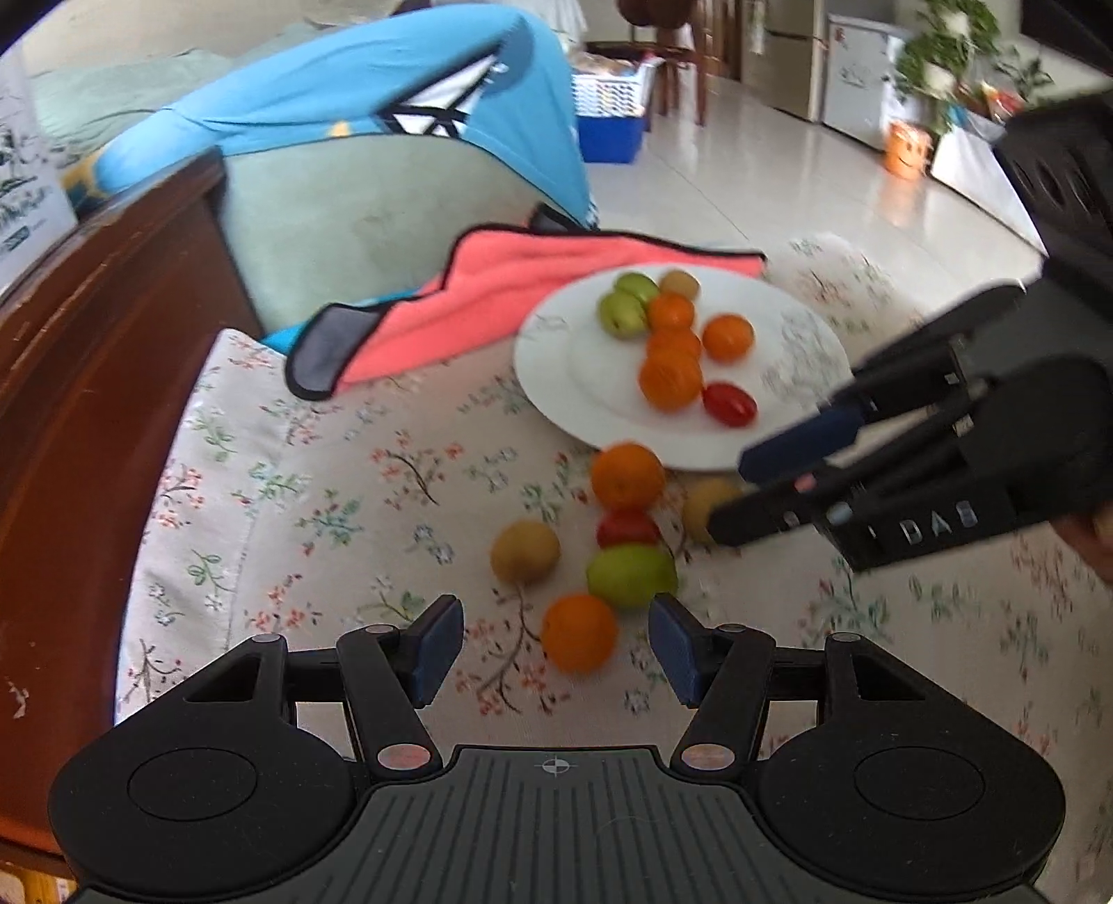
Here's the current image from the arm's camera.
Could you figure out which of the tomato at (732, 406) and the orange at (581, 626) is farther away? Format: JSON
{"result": "tomato"}
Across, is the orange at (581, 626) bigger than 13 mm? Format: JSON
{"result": true}
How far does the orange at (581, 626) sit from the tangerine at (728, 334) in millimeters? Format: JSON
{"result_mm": 193}
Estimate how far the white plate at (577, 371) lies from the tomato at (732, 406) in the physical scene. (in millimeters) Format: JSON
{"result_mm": 94}
